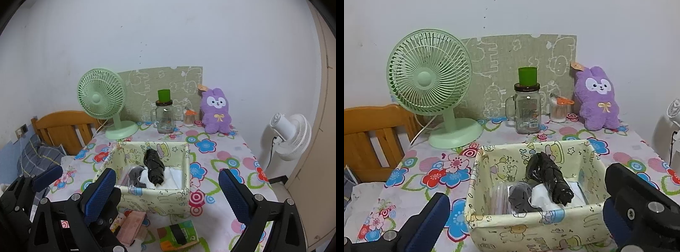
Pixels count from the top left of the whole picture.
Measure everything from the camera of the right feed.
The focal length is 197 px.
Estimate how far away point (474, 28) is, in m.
0.530
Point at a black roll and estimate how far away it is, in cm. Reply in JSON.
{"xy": [550, 177], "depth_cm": 27.0}
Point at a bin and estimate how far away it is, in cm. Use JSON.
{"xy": [536, 231], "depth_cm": 21.8}
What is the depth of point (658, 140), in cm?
81.8
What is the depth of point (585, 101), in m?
0.580
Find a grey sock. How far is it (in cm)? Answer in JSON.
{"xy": [520, 199], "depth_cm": 28.5}
